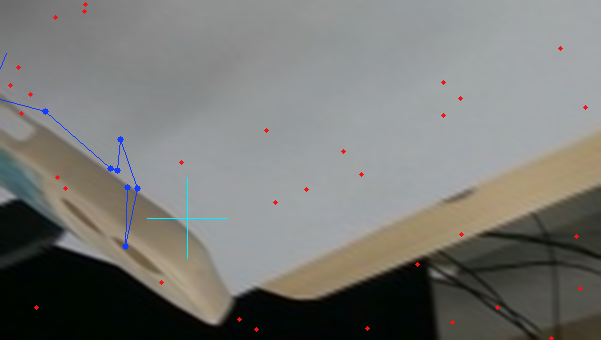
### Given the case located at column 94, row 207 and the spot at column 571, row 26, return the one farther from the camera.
the spot at column 571, row 26

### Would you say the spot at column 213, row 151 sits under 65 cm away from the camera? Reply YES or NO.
YES

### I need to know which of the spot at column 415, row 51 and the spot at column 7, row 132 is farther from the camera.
the spot at column 415, row 51

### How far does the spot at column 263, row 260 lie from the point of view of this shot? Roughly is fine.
around 59 cm

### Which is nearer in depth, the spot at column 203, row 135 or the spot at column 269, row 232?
the spot at column 203, row 135

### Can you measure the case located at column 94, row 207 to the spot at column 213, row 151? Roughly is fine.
around 25 cm

